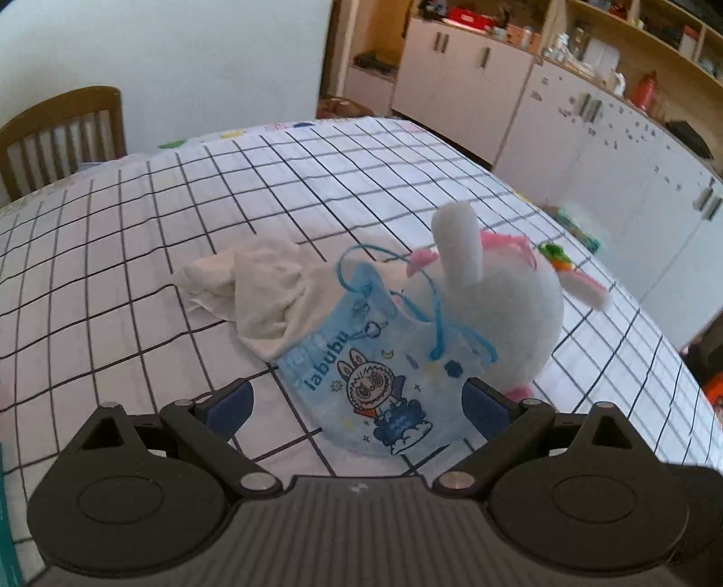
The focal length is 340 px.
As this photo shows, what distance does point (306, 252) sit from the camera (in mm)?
272

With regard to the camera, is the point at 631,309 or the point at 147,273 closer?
the point at 147,273

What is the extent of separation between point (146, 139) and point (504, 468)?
119.5 cm

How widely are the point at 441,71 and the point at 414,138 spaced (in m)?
1.933

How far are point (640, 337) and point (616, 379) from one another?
0.323ft

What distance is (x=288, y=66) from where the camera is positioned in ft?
3.188

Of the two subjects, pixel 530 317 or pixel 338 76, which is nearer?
pixel 530 317

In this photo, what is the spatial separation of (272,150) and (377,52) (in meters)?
2.808

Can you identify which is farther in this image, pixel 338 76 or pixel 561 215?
pixel 338 76

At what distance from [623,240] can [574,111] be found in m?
0.750

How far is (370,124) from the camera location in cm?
48.9

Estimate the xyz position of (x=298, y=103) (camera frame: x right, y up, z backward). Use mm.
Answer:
(-228, 750, -1117)

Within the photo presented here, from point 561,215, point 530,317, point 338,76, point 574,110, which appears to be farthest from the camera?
point 338,76

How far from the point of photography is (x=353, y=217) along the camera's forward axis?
31.3 centimetres

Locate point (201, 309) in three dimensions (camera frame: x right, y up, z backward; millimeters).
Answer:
(-109, -6, -217)

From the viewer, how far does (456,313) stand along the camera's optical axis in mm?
162

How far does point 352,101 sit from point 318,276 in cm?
296.6

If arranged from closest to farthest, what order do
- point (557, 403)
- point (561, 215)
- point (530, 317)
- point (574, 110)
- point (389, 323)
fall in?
point (530, 317) → point (389, 323) → point (557, 403) → point (574, 110) → point (561, 215)

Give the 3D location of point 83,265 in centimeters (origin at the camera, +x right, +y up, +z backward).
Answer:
(-23.6, 3.0, -21.9)

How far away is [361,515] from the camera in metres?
0.050

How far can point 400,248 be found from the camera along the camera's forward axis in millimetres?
294

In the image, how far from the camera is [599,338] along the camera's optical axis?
0.265 metres

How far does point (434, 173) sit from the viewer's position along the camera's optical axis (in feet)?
1.341
